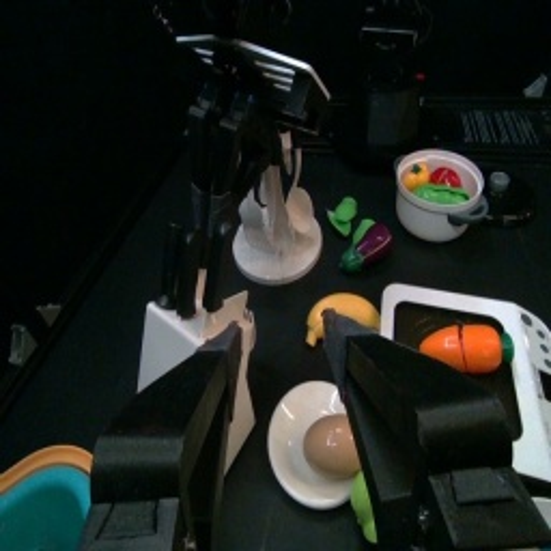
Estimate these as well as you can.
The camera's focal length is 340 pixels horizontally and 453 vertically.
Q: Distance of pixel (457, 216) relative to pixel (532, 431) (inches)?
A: ~8.2 in
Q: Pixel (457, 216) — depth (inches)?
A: ~16.6 in
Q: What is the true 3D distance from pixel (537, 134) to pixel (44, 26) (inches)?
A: ~29.0 in
